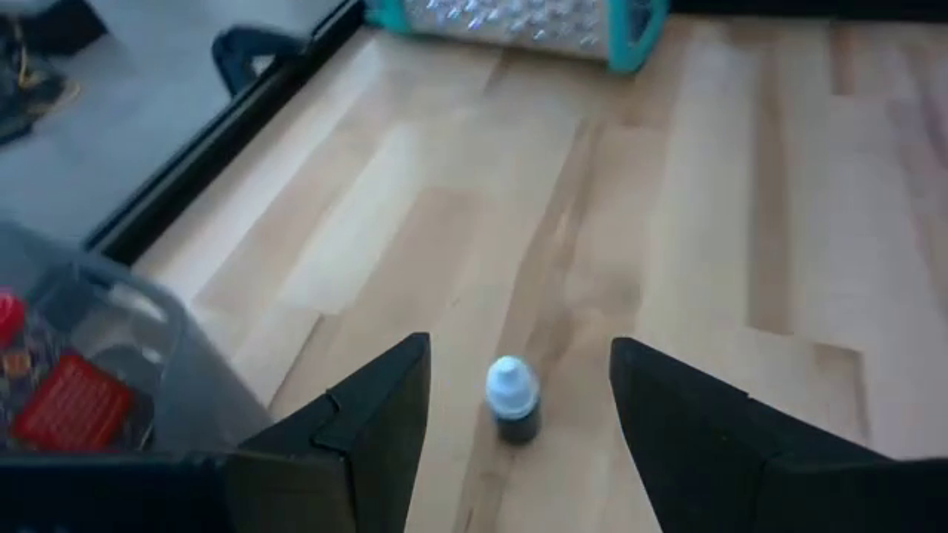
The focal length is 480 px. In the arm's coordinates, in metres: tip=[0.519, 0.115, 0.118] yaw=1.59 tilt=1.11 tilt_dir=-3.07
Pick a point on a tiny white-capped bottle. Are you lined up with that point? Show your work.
Tiny white-capped bottle: pixel (513, 400)
Going straight down, the gripper lands at: (533, 495)
Offset right in the picture ≈ -0.005 m
Offset up in the picture ≈ 0.019 m
Picture right, in the arm's axes = (cos(yaw), sin(yaw)) = (cos(1.59), sin(1.59)) = (-0.019, 1.000)
Picture up, in the arm's axes = (-sin(yaw), cos(yaw)) = (-1.000, -0.019)
Move = offset right × picture right + offset up × picture up = -0.005 × (-0.019, 1.000) + 0.019 × (-1.000, -0.019) = (-0.019, -0.005) m
New position = tip + move = (0.519, 0.115) + (-0.019, -0.005) = (0.500, 0.110) m
Length of the move = √((-0.019)² + (-0.005)²) = 0.01965 m
Lined up (within 0.02 m)? 0.01965 < 0.02, so yes
